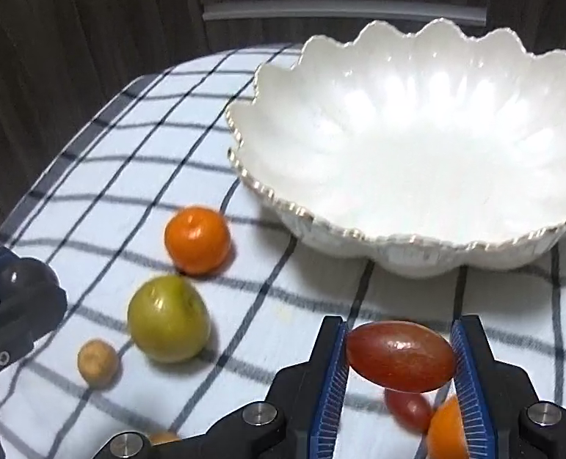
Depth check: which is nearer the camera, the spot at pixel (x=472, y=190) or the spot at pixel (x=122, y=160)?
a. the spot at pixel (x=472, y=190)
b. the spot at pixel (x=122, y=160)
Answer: a
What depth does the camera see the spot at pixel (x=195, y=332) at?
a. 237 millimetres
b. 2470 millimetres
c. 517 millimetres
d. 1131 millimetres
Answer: a
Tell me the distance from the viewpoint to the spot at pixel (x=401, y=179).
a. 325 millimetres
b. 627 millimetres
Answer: a
